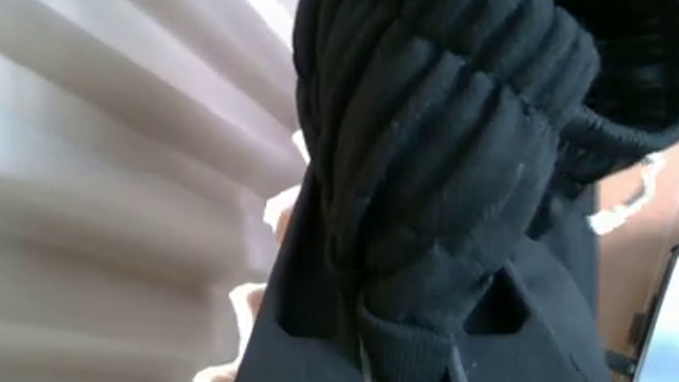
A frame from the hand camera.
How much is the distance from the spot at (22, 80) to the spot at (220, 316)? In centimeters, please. 75.3
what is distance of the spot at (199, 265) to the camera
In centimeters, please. 121.5
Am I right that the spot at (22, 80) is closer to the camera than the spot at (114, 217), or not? Yes.
